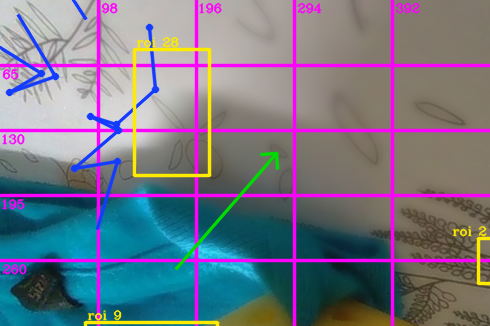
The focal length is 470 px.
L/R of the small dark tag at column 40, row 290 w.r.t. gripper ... left
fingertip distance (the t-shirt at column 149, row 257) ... 0.037 m
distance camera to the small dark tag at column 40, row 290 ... 0.121 m
